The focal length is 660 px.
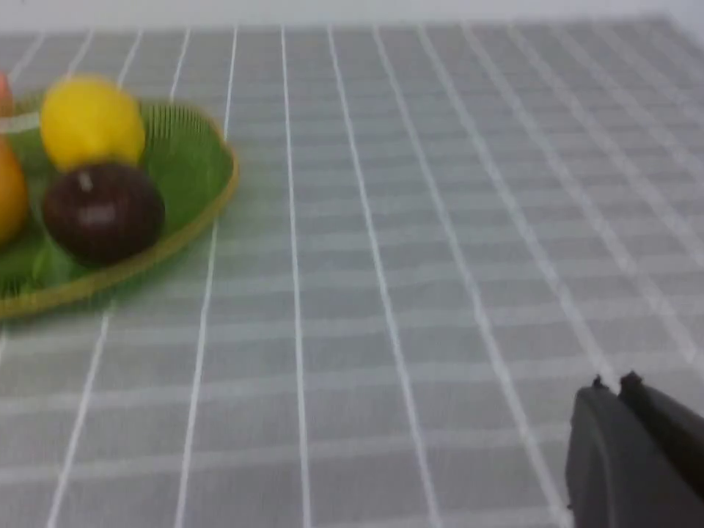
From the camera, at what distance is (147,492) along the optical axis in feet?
0.855

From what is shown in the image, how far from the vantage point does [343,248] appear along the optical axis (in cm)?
39.1

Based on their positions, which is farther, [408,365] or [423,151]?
[423,151]

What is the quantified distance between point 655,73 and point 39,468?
1.880ft

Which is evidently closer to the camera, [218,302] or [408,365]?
[408,365]

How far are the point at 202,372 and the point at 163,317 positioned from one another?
47 mm

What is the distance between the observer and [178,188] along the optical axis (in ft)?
1.425

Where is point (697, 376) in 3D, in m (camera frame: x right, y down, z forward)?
(0.161, 0.053, 0.310)

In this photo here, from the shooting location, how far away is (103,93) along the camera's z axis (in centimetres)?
42.5

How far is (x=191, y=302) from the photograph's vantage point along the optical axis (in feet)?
1.157

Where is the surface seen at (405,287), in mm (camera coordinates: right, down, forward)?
(29, 13, 363)

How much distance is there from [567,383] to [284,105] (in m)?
0.339

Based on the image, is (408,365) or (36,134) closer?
(408,365)

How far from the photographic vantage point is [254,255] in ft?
1.264

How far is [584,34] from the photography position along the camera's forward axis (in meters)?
0.668

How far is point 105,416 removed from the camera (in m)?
0.291

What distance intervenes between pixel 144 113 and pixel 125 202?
0.488 feet

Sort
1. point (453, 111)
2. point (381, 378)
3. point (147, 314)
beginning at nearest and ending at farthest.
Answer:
1. point (381, 378)
2. point (147, 314)
3. point (453, 111)

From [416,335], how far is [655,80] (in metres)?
0.396

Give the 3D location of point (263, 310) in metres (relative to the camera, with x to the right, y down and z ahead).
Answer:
(-0.046, 0.024, 0.347)

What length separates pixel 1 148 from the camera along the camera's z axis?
0.393 metres

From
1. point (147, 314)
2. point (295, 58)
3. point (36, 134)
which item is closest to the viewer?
point (147, 314)

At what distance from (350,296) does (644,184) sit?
0.756ft
